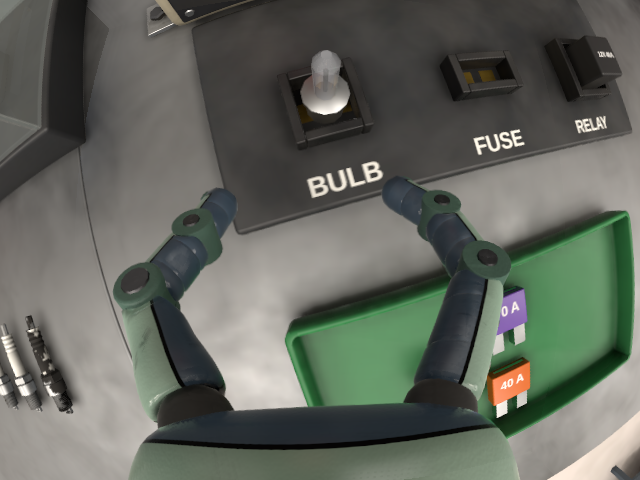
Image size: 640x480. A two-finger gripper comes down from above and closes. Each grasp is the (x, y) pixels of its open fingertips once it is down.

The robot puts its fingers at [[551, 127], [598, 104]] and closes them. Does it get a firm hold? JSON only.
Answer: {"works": false, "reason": "finger_hits_object"}

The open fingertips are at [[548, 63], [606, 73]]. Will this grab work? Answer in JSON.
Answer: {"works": true}

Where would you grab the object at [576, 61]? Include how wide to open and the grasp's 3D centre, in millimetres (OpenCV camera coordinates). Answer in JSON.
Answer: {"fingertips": [[569, 35], [597, 107]], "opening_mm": 55, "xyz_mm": [178, -115, 134]}

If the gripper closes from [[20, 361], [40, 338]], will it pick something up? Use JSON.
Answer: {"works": false, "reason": "finger_hits_object"}

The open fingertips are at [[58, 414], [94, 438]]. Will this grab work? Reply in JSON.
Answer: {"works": false, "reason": "misses"}

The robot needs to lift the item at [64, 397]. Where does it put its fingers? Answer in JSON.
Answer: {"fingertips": [[37, 372], [65, 358]]}

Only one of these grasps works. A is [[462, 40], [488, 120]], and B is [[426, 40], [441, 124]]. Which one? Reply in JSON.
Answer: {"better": "A", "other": "slips"}

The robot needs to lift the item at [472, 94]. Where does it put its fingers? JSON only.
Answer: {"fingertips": [[463, 43], [493, 115]]}

